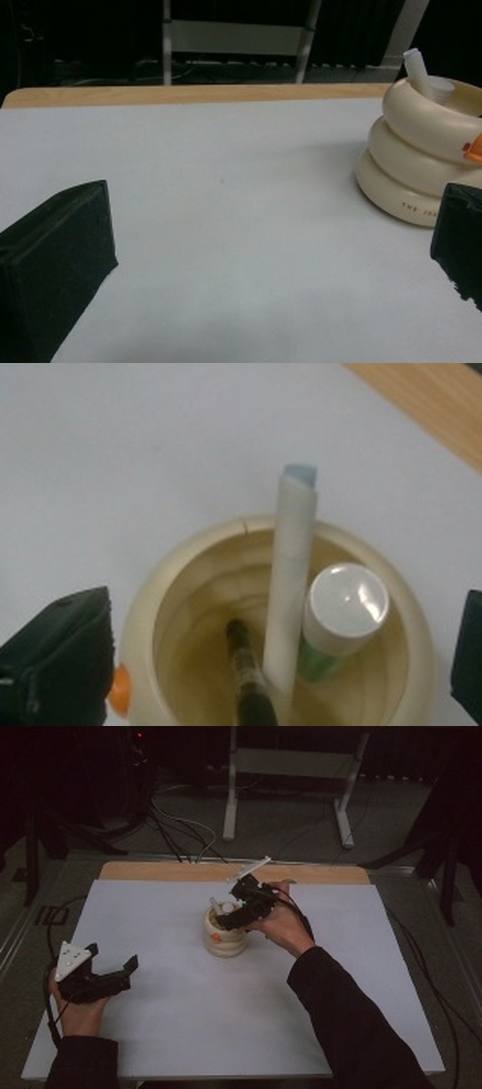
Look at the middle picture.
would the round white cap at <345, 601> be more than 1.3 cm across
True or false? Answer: True
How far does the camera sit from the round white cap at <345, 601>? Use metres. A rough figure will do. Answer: Around 0.14 m
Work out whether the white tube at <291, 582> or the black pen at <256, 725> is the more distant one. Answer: The white tube
